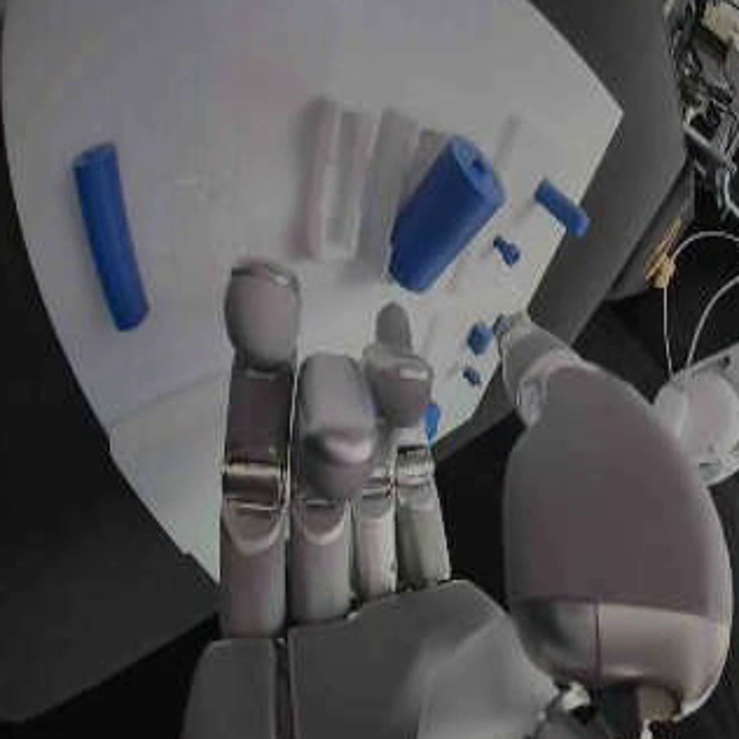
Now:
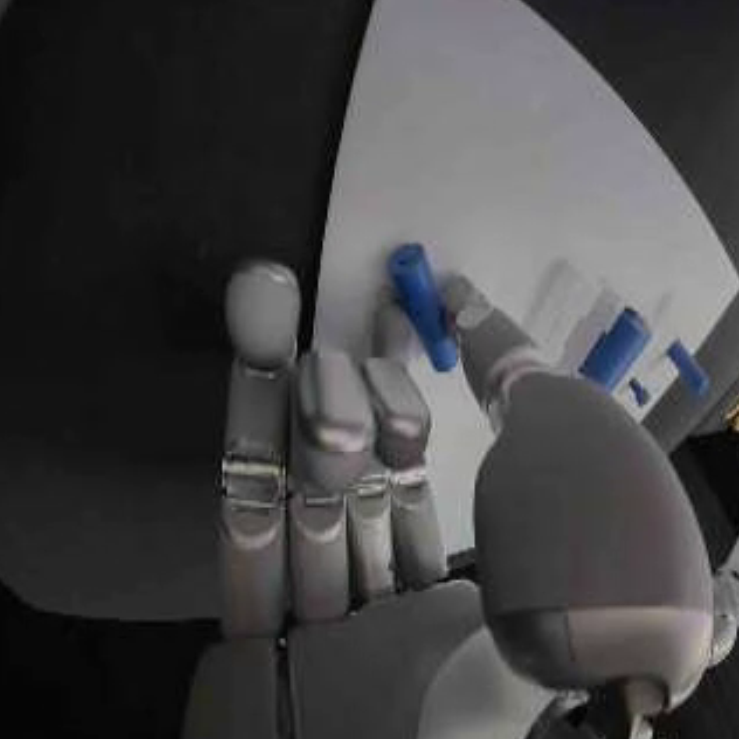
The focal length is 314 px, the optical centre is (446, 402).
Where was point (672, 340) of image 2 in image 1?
[538, 181]
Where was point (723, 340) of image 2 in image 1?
[614, 183]
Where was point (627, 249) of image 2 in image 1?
[420, 66]
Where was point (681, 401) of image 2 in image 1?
[579, 259]
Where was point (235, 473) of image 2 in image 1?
on the gripper
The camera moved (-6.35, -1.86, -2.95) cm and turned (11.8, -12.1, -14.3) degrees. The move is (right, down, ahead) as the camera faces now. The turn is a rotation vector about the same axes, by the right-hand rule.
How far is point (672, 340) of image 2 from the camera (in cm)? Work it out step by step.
In image 1: (538, 181)
Lens distortion: too large to triangulate
Estimated depth ≈ 24.1 cm
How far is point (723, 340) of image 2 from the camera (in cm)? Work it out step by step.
In image 1: (614, 183)
Lens distortion: too large to triangulate
Estimated depth ≈ 32.2 cm
